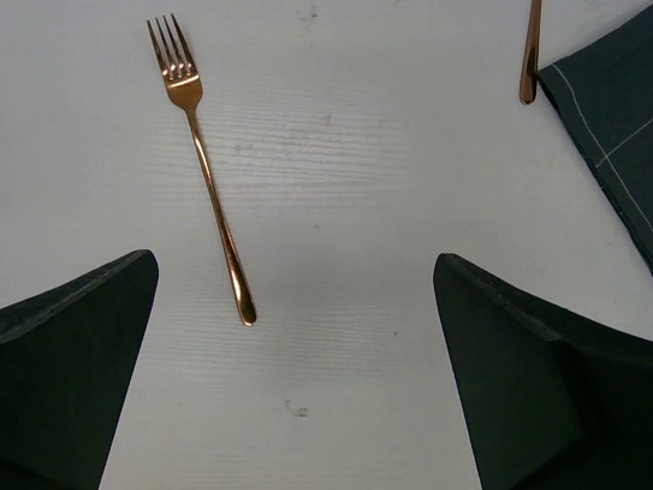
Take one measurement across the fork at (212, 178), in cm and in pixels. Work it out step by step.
Physical span: about 21.4 cm
Endpoints: (162, 17), (256, 317)
Span in pixels = sqrt((256 - 162)^2 + (317 - 17)^2) = 314 px
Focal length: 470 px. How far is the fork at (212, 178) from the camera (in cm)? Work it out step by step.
Distance = focal length * physical span / span in pixels = 470 * 21.4 / 314 = 32.0 cm
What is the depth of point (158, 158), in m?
0.32
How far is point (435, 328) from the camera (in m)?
0.33
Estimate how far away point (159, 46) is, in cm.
31.6
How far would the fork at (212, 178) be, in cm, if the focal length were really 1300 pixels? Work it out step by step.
Distance = focal length * physical span / span in pixels = 1300 * 21.4 / 314 = 88.6 cm
